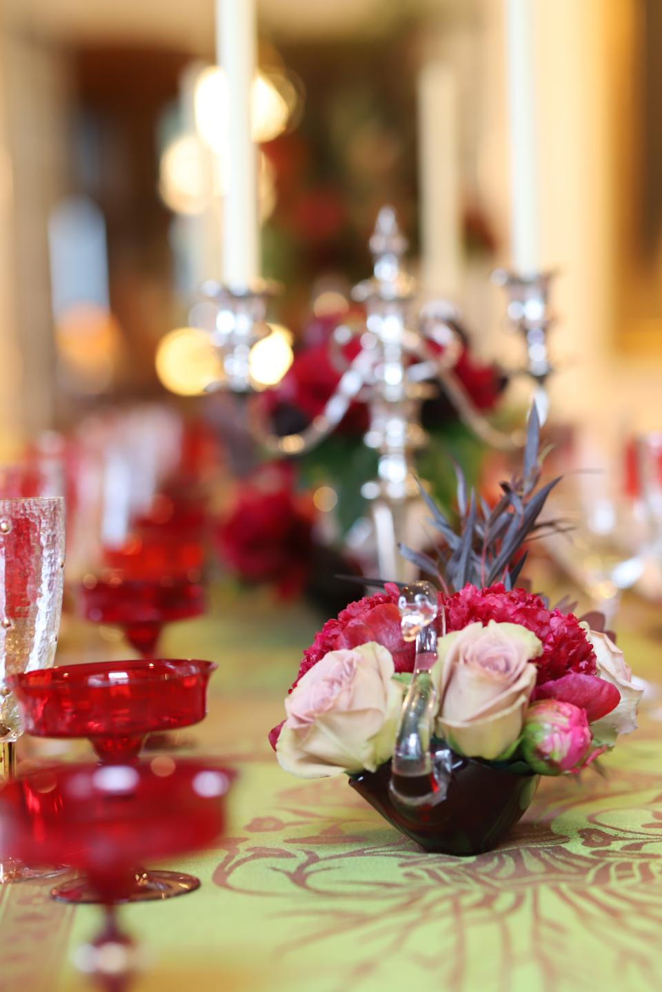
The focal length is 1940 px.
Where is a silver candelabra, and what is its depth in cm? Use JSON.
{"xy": [386, 376], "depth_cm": 149.8}
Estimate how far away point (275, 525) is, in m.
1.975
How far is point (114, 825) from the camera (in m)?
0.817
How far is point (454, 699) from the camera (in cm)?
89.4
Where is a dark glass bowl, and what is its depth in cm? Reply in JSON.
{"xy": [460, 807], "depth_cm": 91.9}
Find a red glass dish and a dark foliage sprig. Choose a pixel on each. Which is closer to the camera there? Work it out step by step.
Red glass dish: pixel (113, 701), depth ≈ 91.5 cm
Dark foliage sprig: pixel (489, 525), depth ≈ 104.1 cm
Compare the depths: 91.5 < 104.1
Answer: red glass dish
